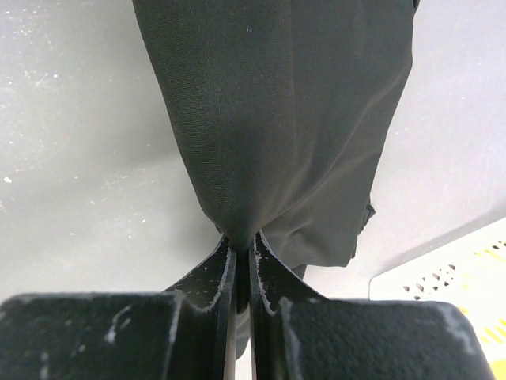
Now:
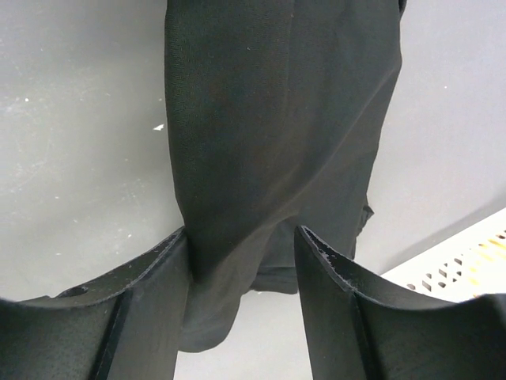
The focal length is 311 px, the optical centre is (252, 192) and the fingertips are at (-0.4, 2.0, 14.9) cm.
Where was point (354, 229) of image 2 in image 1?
[356, 229]
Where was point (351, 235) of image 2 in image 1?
[353, 234]
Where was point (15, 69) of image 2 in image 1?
[47, 43]
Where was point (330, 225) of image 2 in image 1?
[333, 224]
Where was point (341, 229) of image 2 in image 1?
[343, 228]
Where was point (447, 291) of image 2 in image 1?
[437, 293]
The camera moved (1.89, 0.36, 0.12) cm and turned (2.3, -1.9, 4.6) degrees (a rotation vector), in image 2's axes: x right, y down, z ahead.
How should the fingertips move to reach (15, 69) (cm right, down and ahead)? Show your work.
Same point in image 1: (47, 43)
Lens distortion: small
With the camera's turn undone = (47, 43) rotated by (-2.3, 1.9, -4.6) degrees = (54, 77)
Parallax in x = 54 - 15 = 39 px
Pixels from centre = 54 - 252 = -198 px
Depth = (focal length * move right - pixels from centre * move ahead) / parallax = (311 * 1.89 - (-198) * 0.12) / 39 = (587.79 - (-23.76)) / 39 = 611.55 / 39 = 15.7 cm
Right of the camera ~ -12.2 cm
Down from the camera ~ -6.3 cm
Offset = (right, down, depth) - fingertips = (-12.2, -6.3, 15.7) - (-0.4, 2.0, 14.9) = (-11.8, -8.3, 0.8) cm
Between the fingers? no
